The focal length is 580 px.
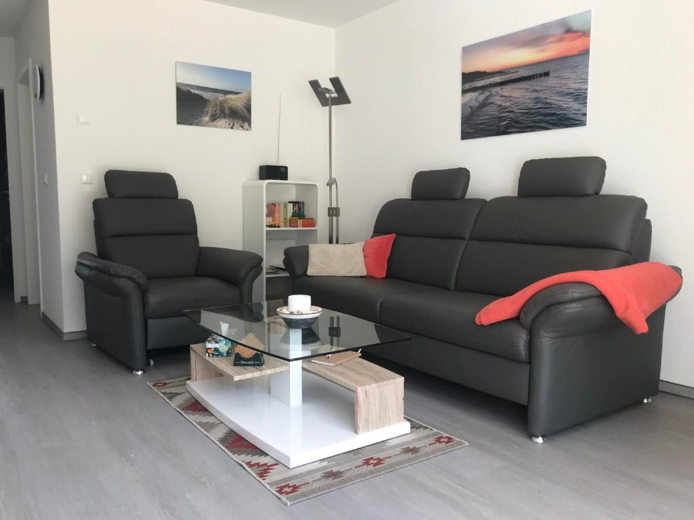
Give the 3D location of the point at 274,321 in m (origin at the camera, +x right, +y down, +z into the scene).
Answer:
(-0.34, 0.29, 2.72)

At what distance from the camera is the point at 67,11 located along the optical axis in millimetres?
3943

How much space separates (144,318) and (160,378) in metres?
0.35

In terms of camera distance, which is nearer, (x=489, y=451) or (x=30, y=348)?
(x=489, y=451)

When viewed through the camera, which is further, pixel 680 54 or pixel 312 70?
pixel 312 70

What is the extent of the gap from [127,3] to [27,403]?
2907 mm

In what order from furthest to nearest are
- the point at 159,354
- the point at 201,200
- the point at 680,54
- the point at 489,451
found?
the point at 201,200, the point at 159,354, the point at 680,54, the point at 489,451

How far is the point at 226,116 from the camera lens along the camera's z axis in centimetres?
473

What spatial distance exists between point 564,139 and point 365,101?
6.63 feet

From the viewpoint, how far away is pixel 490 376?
8.47ft

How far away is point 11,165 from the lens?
17.8 ft

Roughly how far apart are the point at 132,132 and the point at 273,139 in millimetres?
1207

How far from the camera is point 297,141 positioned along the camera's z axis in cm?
518

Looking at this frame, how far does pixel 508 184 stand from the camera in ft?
12.4

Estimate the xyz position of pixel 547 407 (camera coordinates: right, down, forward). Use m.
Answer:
(0.82, 0.60, 2.37)

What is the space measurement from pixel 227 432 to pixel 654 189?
2468mm

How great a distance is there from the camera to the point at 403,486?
6.68ft

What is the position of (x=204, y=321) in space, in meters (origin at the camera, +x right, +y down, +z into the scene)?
(-0.67, 0.29, 2.73)

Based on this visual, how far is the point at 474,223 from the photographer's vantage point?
11.9 ft

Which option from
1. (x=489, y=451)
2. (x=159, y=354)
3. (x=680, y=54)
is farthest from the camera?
(x=159, y=354)

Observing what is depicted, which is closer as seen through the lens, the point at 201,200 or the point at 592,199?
the point at 592,199

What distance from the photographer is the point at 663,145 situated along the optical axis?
2.99 m

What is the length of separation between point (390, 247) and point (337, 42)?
91.8 inches
